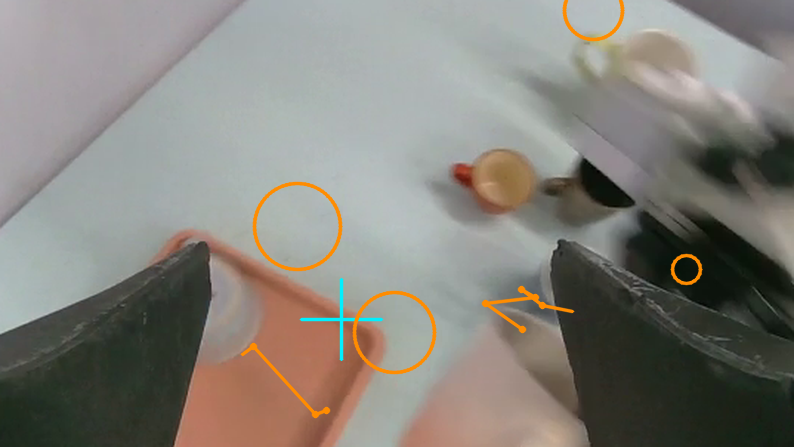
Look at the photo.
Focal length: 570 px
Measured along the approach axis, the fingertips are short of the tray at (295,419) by 80 millimeters.
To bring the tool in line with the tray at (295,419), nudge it left.
